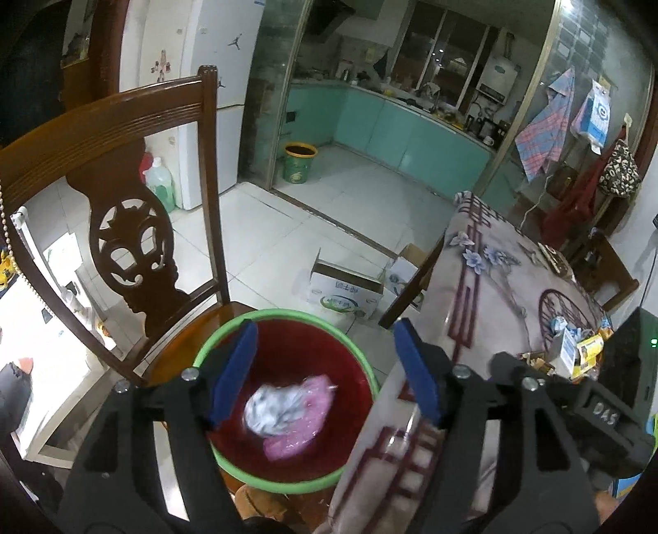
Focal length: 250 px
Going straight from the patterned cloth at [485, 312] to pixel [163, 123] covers two feet.
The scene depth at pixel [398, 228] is six feet.
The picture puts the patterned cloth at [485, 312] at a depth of one foot.
